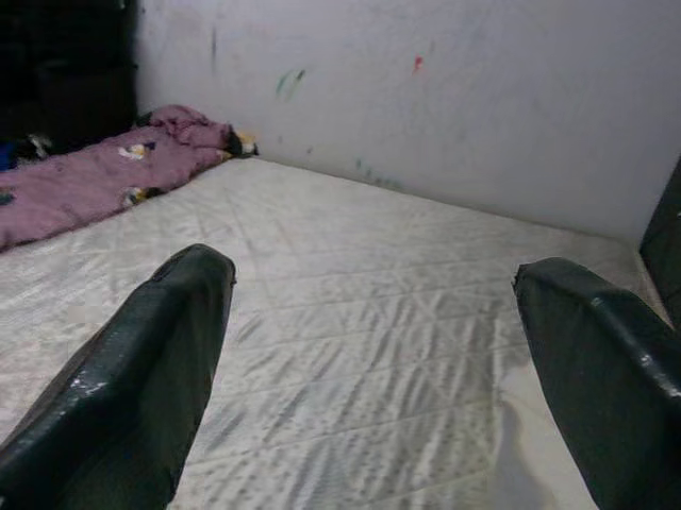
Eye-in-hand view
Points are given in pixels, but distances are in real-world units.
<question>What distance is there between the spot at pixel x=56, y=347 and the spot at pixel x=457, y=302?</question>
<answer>71.2 centimetres</answer>
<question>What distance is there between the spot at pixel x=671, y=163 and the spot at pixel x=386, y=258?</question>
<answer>75.2 centimetres</answer>
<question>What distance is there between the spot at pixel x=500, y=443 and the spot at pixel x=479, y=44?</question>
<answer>103.6 centimetres</answer>
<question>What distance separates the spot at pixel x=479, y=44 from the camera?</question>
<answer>115.8 centimetres</answer>
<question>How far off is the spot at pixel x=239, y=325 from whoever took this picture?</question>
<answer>75.7 centimetres</answer>
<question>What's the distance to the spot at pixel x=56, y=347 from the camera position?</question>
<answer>67.8 centimetres</answer>
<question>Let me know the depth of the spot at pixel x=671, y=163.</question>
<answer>106.5 centimetres</answer>
